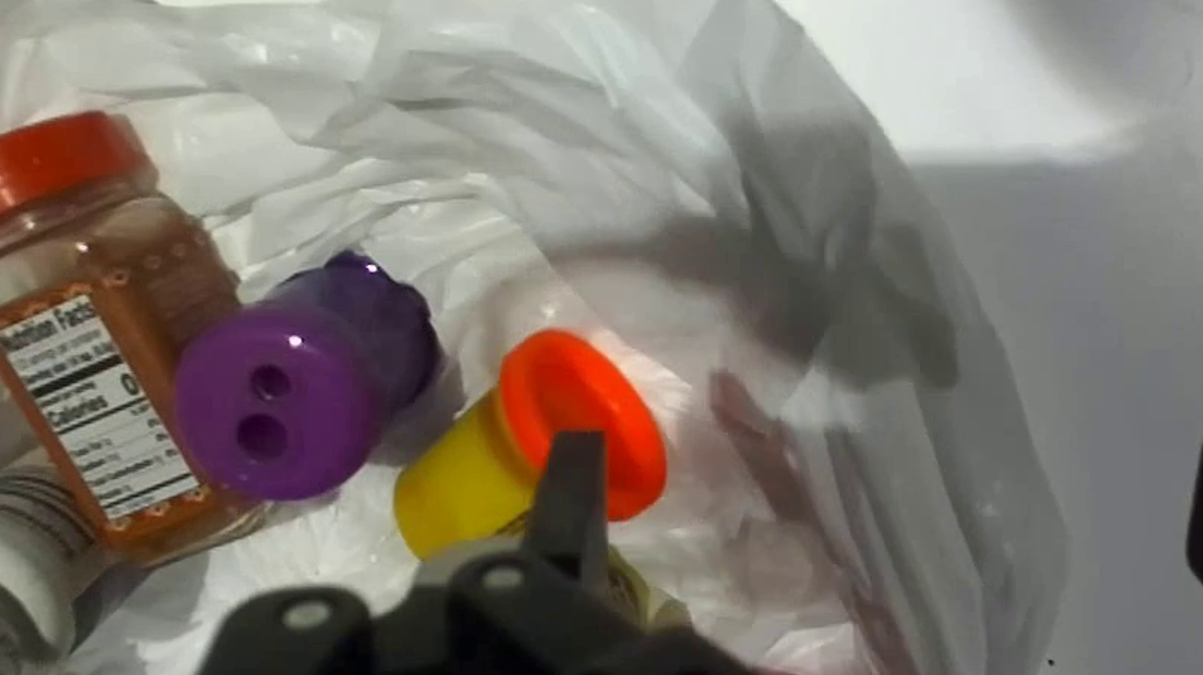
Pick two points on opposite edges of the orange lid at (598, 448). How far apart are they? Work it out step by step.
Real size ≈ 5.1 cm
Endpoints: (520, 344), (644, 510)
Size in the image = √((644 − 520)² + (510 − 344)²) = 207 px
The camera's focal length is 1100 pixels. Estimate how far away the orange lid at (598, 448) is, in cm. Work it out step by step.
Depth = focal length × real size ÷ size in the image = 1100 × 5.1 ÷ 207 = 27.1 cm
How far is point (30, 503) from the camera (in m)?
0.267
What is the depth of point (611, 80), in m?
0.216
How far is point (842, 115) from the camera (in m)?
0.213
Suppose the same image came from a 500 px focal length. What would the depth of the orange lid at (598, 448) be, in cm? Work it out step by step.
Depth = focal length × real size ÷ size in the image = 500 × 5.1 ÷ 207 = 12.3 cm
